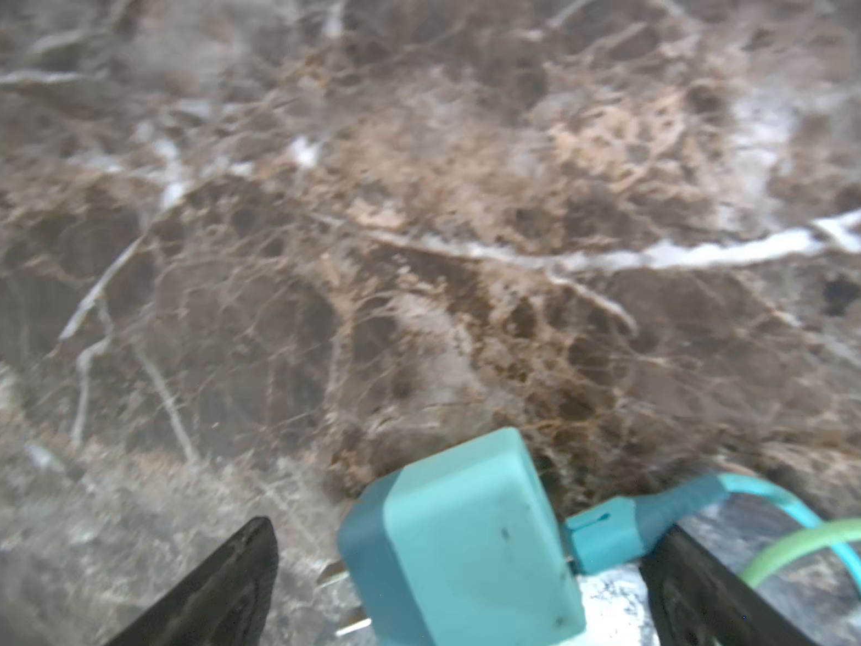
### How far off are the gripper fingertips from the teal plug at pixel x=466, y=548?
approx 1.8 cm

